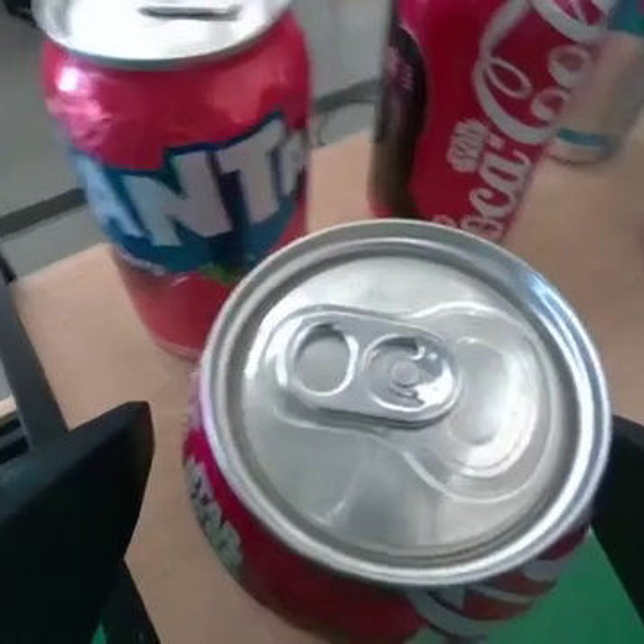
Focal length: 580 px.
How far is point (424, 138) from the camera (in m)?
0.193
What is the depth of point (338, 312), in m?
0.088
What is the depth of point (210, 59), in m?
0.118
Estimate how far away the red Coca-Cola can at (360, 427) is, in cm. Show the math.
Actual size: about 5.7 cm
Edges: (199, 402), (606, 467)
Apparent size = sqrt((606 - 199)^2 + (467 - 402)^2) = 412 px
Distance = focal length * actual size / apparent size = 580 * 5.7 / 412 = 8.0 cm
